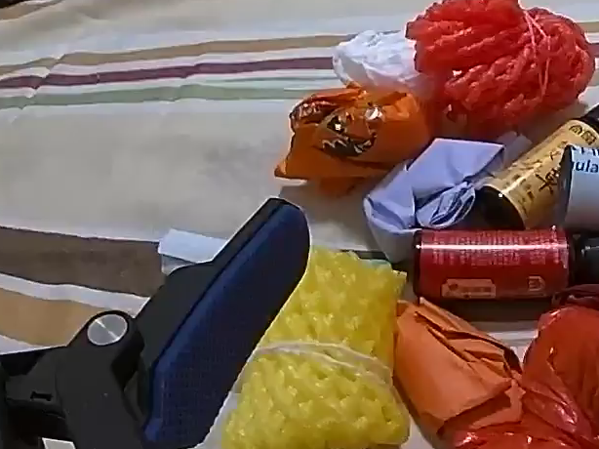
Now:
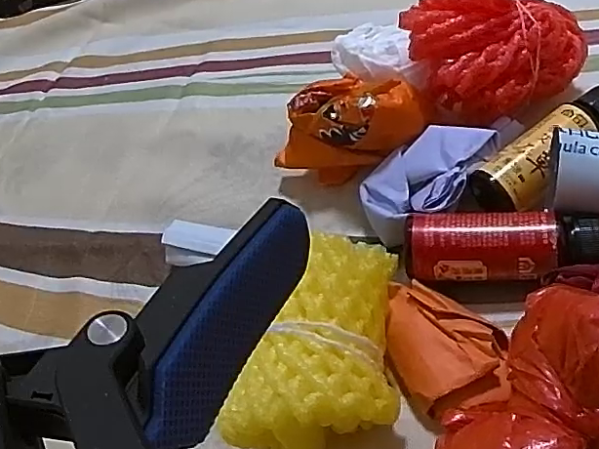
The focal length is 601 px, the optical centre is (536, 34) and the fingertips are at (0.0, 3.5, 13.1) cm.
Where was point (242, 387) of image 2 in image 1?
[249, 408]
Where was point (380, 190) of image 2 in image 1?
[385, 205]
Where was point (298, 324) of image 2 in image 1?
[307, 345]
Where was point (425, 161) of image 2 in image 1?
[432, 175]
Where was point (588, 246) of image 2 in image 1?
[598, 265]
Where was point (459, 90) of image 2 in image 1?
[466, 103]
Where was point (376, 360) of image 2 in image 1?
[385, 381]
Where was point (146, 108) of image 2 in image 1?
[139, 109]
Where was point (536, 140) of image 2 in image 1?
[544, 156]
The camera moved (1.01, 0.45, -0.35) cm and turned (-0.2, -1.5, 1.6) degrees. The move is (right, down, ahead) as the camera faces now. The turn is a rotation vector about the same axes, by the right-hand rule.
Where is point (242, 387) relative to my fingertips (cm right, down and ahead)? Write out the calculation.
In image 1: (249, 408)
Lens distortion: too large to triangulate
Depth by eye ≈ 12.8 cm
Right of the camera ≈ -8.0 cm
Down from the camera ≈ 9.6 cm
Offset = (right, down, depth) - fingertips = (-8.0, 9.6, 12.8) - (0.0, 3.5, 13.1) = (-8.0, 6.1, -0.3) cm
Is that point where the fingertips would close? no
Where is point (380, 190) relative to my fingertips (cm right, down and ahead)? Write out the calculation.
In image 1: (385, 205)
Lens distortion: small
Corrected for the turn = (385, 205) rotated by (0.2, 1.5, -1.6) degrees = (407, 206)
Disparity in x = 407 - 380 = 27 px
Pixels from centre = 407 - 536 = -129 px
Depth = (focal length × move right - pixels from centre × move ahead) / disparity = (601 × 1.01 - (-129) × (-0.35)) / 27 = (607.01 - 45.15) / 27 = 561.86 / 27 = 20.8 cm
Right of the camera ≈ -5.7 cm
Down from the camera ≈ 5.7 cm
Offset = (right, down, depth) - fingertips = (-5.7, 5.7, 20.8) - (0.0, 3.5, 13.1) = (-5.7, 2.2, 7.7) cm
Is that point where the fingertips would close? no
